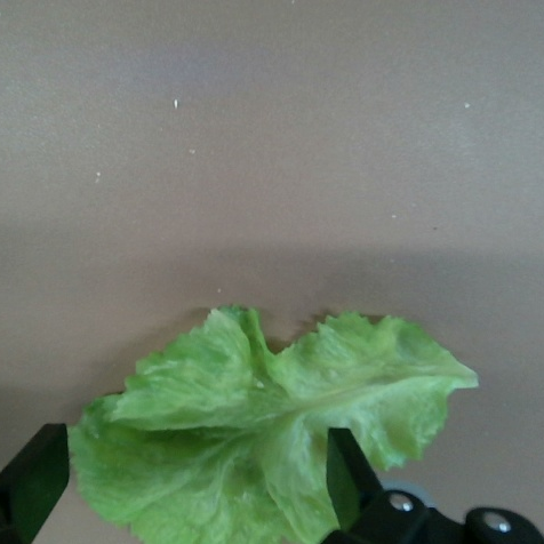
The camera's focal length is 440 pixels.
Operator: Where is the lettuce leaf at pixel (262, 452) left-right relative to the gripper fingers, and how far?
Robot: 2.4 centimetres right
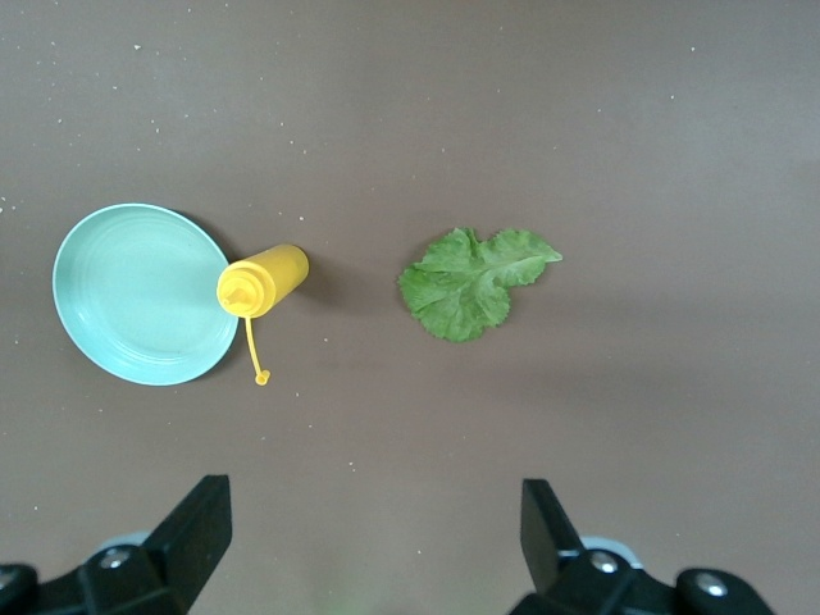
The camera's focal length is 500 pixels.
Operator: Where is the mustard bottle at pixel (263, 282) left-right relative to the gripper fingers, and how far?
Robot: 10.6 centimetres left
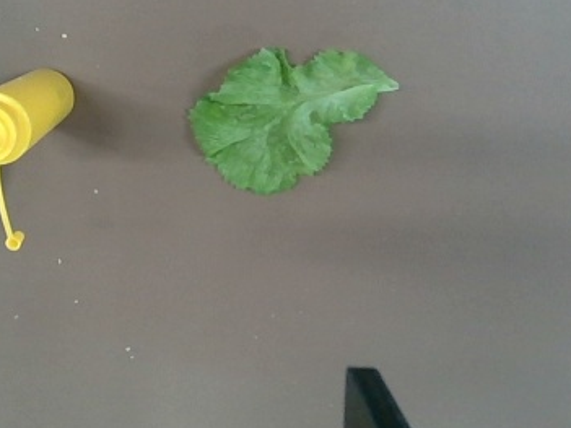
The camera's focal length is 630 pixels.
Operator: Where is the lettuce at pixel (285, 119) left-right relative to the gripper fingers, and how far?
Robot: 7.9 centimetres right
